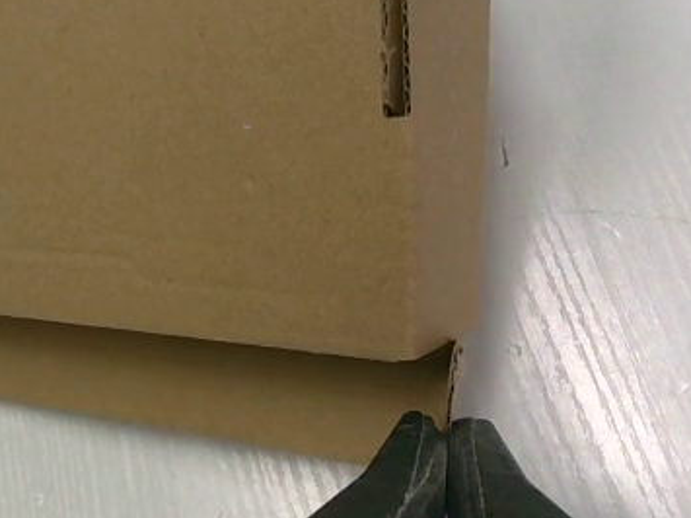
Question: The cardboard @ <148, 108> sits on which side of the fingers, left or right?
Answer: left

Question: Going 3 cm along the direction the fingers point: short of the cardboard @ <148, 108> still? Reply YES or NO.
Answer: YES

